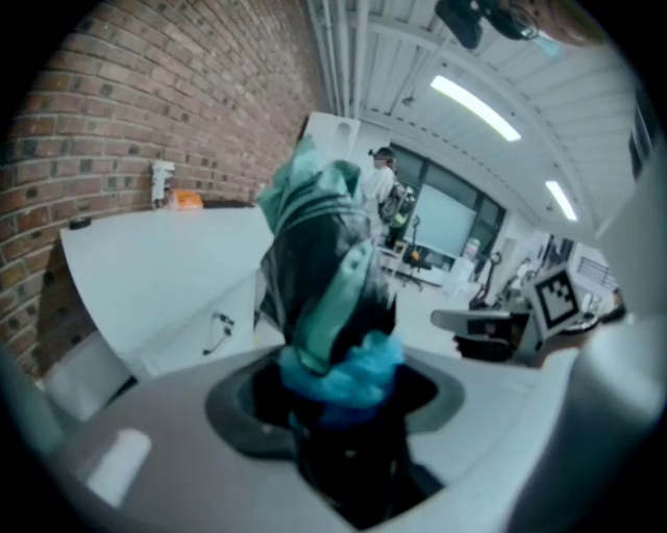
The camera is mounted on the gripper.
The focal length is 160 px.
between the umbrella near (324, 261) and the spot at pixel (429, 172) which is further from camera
the spot at pixel (429, 172)
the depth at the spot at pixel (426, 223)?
9.8 ft
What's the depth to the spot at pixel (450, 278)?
9.3 ft
